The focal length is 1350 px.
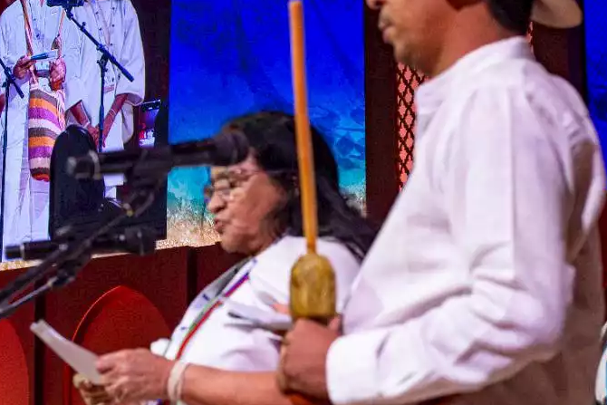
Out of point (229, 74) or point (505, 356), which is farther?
point (229, 74)

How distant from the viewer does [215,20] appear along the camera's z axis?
371 inches

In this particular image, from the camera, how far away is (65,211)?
9467 millimetres

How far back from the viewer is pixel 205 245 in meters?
9.25

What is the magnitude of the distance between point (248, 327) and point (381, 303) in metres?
0.63

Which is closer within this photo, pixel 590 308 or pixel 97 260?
pixel 590 308

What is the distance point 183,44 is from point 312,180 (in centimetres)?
819

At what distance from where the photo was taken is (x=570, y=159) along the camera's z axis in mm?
1353

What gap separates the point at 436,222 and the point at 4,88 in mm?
9482

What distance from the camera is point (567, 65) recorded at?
294 inches

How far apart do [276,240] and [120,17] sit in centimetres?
792

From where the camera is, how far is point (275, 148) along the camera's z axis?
2182 mm

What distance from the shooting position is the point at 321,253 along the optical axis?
193 cm

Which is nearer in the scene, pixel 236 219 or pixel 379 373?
pixel 379 373

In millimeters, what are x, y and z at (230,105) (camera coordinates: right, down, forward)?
(-501, -666, 9249)

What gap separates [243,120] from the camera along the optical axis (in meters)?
2.21

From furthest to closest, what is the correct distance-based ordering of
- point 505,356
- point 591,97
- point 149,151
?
point 591,97, point 149,151, point 505,356

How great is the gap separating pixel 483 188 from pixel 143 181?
2.46 feet

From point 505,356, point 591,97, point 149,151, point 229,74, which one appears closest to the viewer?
point 505,356

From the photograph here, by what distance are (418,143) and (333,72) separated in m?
7.41

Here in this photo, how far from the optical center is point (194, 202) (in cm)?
945

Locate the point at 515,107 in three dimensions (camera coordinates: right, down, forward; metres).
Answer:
(0.21, -0.09, 1.34)

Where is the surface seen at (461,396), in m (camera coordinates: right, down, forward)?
(0.16, 0.19, 1.35)
